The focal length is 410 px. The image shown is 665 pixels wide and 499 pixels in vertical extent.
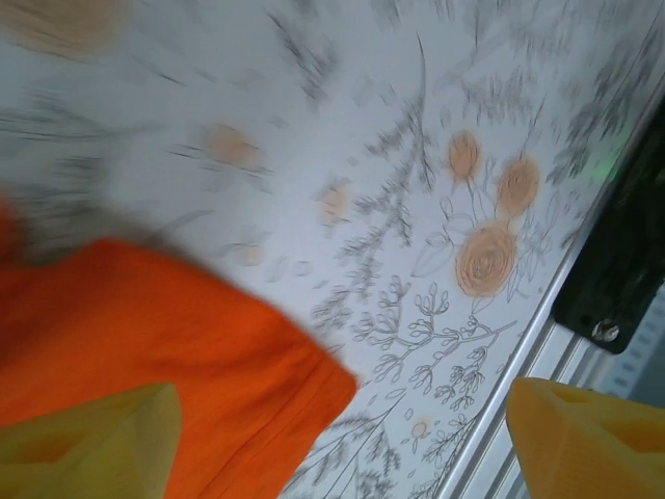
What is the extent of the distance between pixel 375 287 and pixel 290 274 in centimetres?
4.1

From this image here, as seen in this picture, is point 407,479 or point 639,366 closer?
point 407,479

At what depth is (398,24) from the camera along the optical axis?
6.26 inches

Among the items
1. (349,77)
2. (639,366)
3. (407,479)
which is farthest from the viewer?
(639,366)

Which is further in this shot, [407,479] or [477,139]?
[407,479]

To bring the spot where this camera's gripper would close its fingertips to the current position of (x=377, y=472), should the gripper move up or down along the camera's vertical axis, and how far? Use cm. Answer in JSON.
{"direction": "down", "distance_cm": 8.3}

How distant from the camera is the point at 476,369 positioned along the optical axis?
22.3cm

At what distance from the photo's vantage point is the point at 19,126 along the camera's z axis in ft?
0.396

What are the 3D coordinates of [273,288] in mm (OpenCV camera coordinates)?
(-25, 16, 165)

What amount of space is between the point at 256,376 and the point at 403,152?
0.369ft

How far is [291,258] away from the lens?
16.5cm

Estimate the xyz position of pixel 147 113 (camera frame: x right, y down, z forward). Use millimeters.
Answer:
(-63, -45, 133)

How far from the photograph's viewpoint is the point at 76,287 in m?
0.125

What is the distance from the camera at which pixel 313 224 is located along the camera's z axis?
165 mm

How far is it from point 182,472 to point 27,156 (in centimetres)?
13.0

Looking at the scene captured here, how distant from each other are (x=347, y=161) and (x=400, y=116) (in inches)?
1.19

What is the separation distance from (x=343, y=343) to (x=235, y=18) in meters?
0.136

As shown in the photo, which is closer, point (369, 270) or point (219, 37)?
point (219, 37)

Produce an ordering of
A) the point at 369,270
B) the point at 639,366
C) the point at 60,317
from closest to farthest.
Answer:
1. the point at 60,317
2. the point at 369,270
3. the point at 639,366

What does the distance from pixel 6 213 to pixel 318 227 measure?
0.104m

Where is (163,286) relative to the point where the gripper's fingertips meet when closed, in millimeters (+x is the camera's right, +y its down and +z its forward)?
(-62, -22, 46)

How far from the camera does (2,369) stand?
0.397 ft

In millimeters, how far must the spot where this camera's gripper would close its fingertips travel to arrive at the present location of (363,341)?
96

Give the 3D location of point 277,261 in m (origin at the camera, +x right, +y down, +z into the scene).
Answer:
(-0.023, 0.005, 0.163)

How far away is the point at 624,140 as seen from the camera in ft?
0.744

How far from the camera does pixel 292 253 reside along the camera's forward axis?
16.5cm

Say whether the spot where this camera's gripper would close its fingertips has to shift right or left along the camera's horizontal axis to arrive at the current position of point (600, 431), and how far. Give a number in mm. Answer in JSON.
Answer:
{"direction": "right", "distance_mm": 41}
